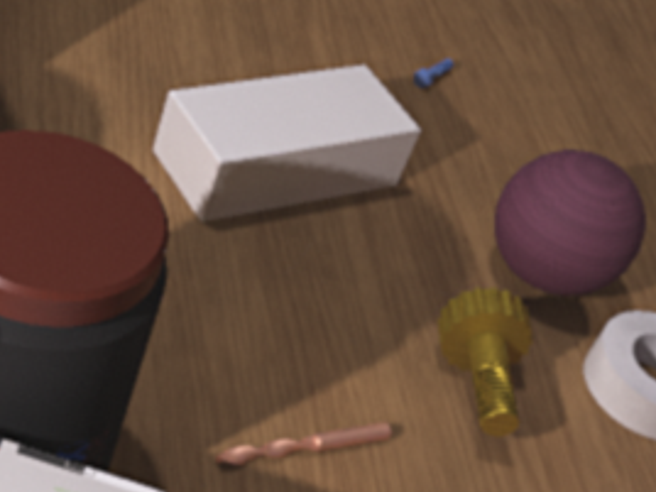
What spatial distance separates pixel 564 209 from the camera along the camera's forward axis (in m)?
0.60

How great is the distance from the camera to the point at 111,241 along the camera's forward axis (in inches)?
16.17

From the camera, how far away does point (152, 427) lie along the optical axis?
518mm

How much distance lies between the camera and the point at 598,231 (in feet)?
1.98

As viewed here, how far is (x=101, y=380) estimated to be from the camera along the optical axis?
0.42 meters

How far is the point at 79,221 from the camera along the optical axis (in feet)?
1.35
